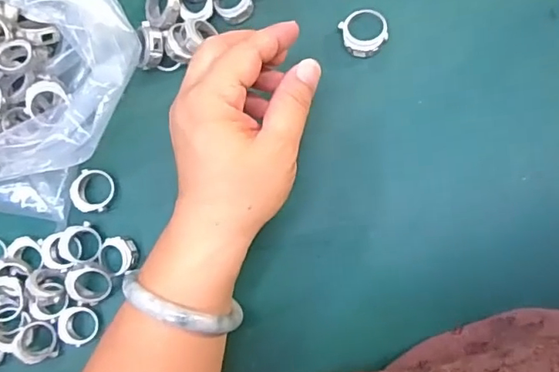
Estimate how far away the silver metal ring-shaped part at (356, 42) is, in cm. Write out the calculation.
Endpoints: (337, 28), (388, 28)
Actual size: about 3.2 cm
Size in pixels = 388 - 337 = 51 px
Focal length: about 510 px
Depth = focal length * actual size / size in pixels = 510 * 3.2 / 51 = 32.0 cm
